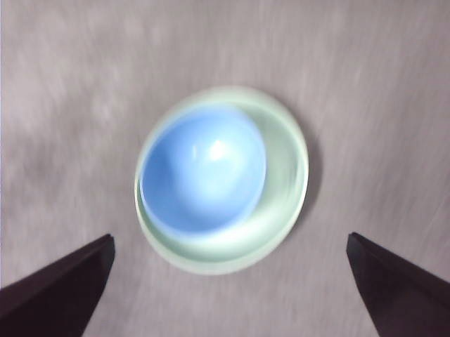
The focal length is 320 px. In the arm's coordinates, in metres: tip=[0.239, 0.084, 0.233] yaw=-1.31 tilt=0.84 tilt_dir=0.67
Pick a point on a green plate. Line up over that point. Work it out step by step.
Green plate: at (226, 252)
Going straight down, the gripper lands at: (318, 275)
Error right in the picture ≈ -0.094 m
Error up in the picture ≈ 0.024 m
Picture right, in the arm's axes = (cos(yaw), sin(yaw)) = (cos(-1.31), sin(-1.31)) = (0.258, -0.966)
Picture up, in the arm's axes = (-sin(yaw), cos(yaw)) = (0.966, 0.258)
Move = error right · picture right + error up · picture up = -0.094 · (0.258, -0.966) + 0.024 · (0.966, 0.258) = (-0.001, 0.097) m
Goal = tip + move = (0.239, 0.084) + (-0.001, 0.097) = (0.238, 0.181) m
Length of the move = √((-0.001)² + 0.097²) = 0.097 m
Already lined up (within 0.02 m)? 0.097 ≥ 0.02, so no
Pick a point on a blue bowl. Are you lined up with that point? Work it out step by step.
Blue bowl: at (204, 171)
Going straight down, the gripper lands at: (318, 275)
Error right in the picture ≈ -0.119 m
Error up in the picture ≈ 0.117 m
Picture right, in the arm's axes = (cos(yaw), sin(yaw)) = (cos(-1.31), sin(-1.31)) = (0.258, -0.966)
Picture up, in the arm's axes = (-sin(yaw), cos(yaw)) = (0.966, 0.258)
Move = error right · picture right + error up · picture up = -0.119 · (0.258, -0.966) + 0.117 · (0.966, 0.258) = (0.082, 0.145) m
Goal = tip + move = (0.239, 0.084) + (0.082, 0.145) = (0.321, 0.229) m
Length of the move = √(0.082² + 0.145²) = 0.167 m
Lined up (within 0.02 m)? 0.167 ≥ 0.02, so no
